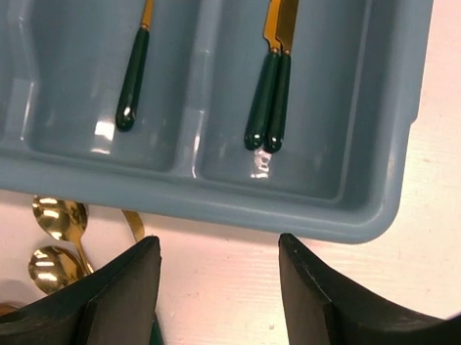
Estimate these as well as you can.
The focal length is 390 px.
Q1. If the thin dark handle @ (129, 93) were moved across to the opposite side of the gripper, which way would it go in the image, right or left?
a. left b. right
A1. b

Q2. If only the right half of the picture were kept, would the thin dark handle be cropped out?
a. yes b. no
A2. a

